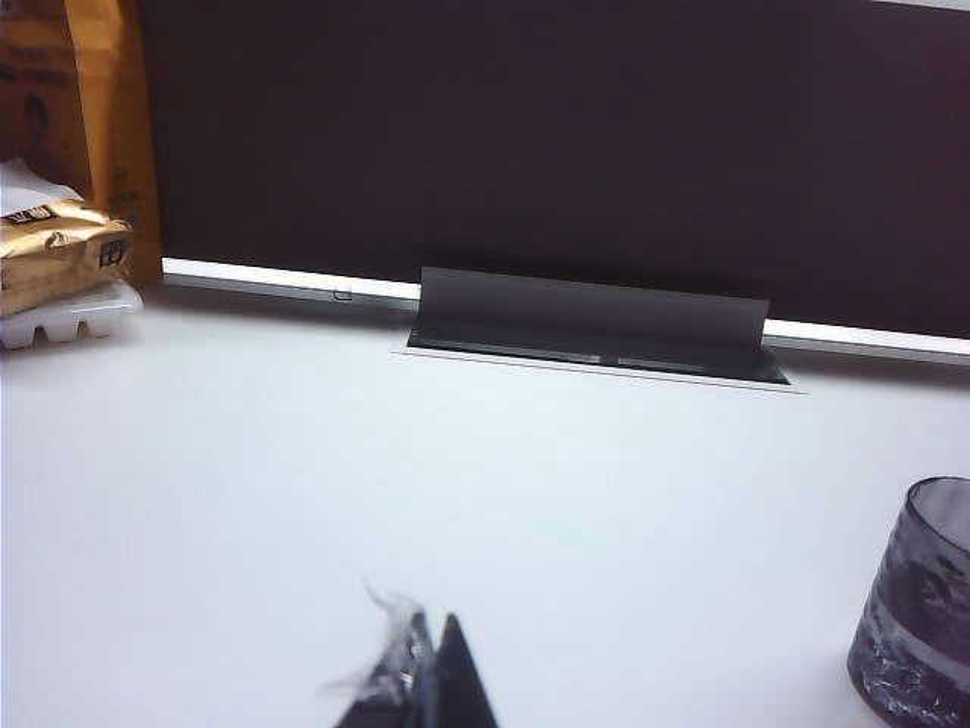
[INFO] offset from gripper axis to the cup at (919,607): Right 19 cm / down 15 cm
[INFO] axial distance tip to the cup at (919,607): 14 cm
